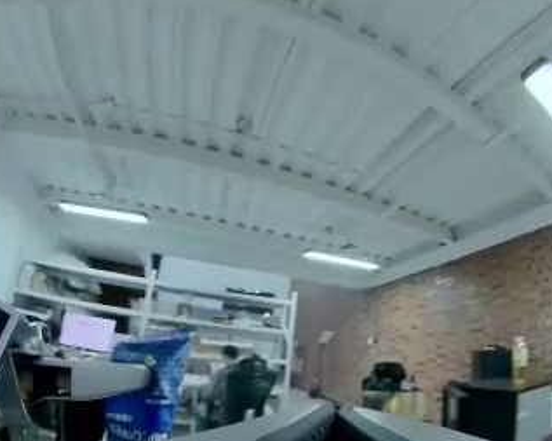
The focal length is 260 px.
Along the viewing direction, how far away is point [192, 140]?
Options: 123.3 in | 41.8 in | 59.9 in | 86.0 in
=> 123.3 in
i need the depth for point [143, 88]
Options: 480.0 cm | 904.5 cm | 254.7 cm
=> 254.7 cm
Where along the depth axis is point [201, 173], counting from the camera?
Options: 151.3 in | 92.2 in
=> 151.3 in
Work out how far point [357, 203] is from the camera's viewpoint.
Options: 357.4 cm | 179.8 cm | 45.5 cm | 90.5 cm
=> 357.4 cm
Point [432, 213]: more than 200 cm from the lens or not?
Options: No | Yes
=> Yes
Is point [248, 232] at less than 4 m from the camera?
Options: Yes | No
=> No
